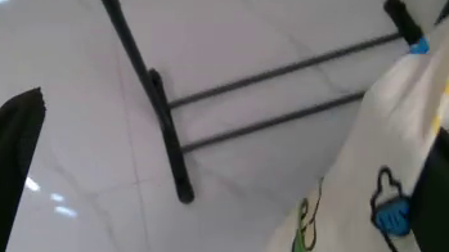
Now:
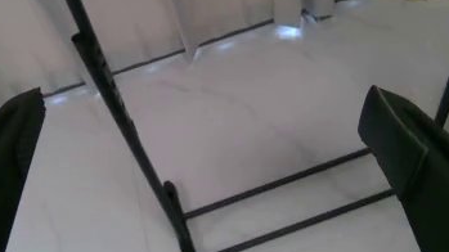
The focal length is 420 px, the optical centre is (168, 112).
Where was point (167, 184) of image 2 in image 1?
[152, 72]
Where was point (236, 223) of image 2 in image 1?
[221, 113]
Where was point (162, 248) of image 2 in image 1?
[145, 136]
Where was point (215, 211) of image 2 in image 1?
[201, 101]
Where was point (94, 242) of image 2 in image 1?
[75, 128]
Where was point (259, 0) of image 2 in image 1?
out of view
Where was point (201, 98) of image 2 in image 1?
out of view
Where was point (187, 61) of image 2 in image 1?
out of view
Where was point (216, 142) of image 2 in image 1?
[206, 31]
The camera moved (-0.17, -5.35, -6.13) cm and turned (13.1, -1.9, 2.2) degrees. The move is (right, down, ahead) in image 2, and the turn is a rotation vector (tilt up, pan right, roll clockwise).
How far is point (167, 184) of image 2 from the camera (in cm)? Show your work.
Match in image 1: (152, 72)
Lens distortion: small
With the camera's turn undone = (152, 72) rotated by (-13.1, 1.9, -2.2) degrees = (166, 169)
Parallax in y = 169 - 184 = -15 px
Pixels from centre = 169 - 112 = 57 px
Depth = (focal length * move down - pixels from centre * move ahead) / parallax = (420 * (-5.35) - 57 * (-6.13)) / (-15) = (-2247 - (-349.41)) / (-15) = -1897.59 / (-15) = 126.5 cm
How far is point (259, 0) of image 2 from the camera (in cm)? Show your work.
Match in image 1: out of view, so can't triangulate
Depth by eye: about 158.5 cm
